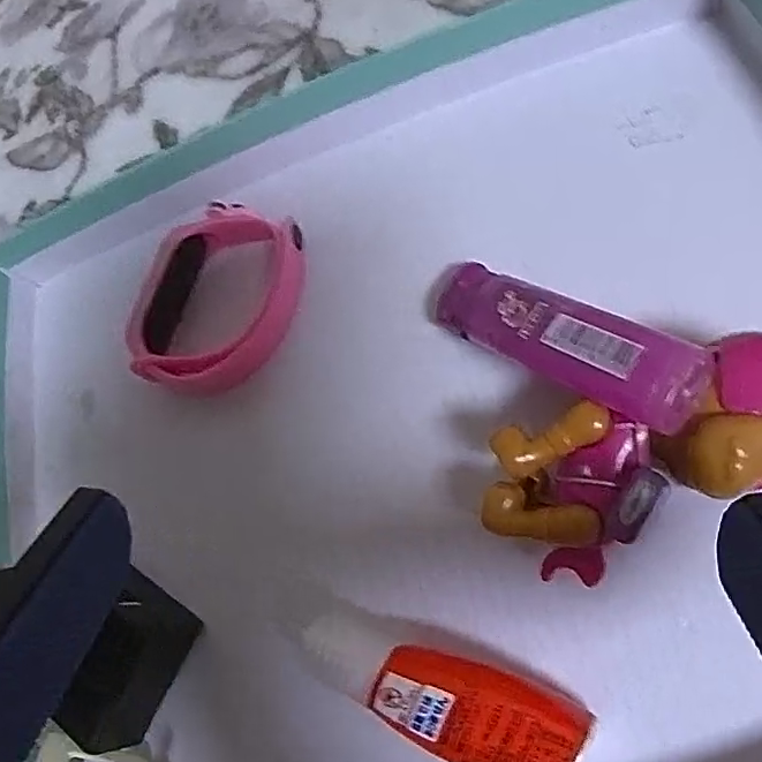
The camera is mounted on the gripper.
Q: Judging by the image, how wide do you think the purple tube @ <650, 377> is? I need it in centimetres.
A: 1.9 centimetres
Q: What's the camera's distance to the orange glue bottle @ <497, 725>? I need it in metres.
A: 0.138 metres
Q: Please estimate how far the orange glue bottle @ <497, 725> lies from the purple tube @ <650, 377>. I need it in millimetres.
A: 86 millimetres
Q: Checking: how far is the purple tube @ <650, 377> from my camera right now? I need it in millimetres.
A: 139 millimetres
